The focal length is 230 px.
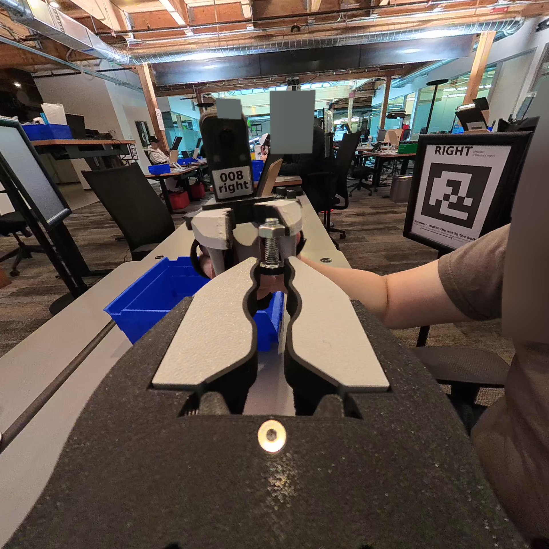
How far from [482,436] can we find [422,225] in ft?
1.884

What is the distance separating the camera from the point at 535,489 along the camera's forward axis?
25.8 centimetres

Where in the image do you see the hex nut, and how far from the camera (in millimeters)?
(272, 230), 118 millimeters

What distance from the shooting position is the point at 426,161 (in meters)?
0.653

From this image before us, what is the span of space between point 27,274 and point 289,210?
11.532 feet

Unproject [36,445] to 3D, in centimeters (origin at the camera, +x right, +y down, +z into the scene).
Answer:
(-31.5, 22.6, 30.6)

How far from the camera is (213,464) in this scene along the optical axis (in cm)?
4.5

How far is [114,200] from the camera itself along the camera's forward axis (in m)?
1.215

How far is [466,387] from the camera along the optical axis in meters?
0.488

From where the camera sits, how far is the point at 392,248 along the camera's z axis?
7.800 ft

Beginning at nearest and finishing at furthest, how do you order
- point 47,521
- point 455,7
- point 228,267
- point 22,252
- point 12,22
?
point 47,521
point 228,267
point 22,252
point 12,22
point 455,7

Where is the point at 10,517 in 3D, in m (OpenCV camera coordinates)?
(-0.280, 0.257, 0.244)

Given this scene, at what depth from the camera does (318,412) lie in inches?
2.23

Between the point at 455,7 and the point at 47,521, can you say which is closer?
the point at 47,521

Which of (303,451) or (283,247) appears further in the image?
(283,247)

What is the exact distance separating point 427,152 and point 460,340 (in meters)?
1.174

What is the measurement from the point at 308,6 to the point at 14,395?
20.362 feet

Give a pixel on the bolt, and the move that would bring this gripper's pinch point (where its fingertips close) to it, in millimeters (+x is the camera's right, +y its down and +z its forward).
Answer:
[271,248], offset (-1, -6, -20)

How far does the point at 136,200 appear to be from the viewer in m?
1.361
